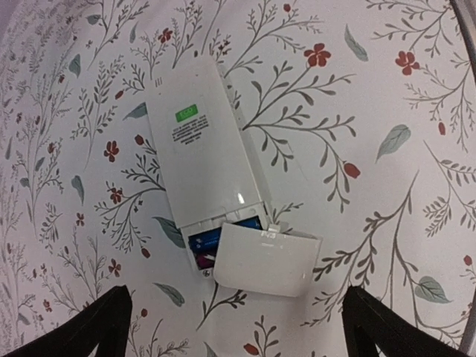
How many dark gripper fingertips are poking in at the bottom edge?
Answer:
There are two dark fingertips at the bottom edge.
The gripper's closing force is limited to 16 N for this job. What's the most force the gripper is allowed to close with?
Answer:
16 N
Hey, is the floral table cover at column 401, row 111 within 30 centimetres of your fingertips right now? True or false?
Answer:
True.
You're trying to reach the blue battery at column 214, row 239. Move left or right? Tell me briefly.
Answer:
Looks like left.
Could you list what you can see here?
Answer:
White plastic device, loose white cover, blue battery, patterned cloth, gripper fingers
Are you pointing at the spot at column 204, row 145 closely enough that the miss is under 3 centimetres? True or false?
Answer:
False.
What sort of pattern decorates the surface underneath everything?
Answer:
Red flowers and grey-green leafy sprigs
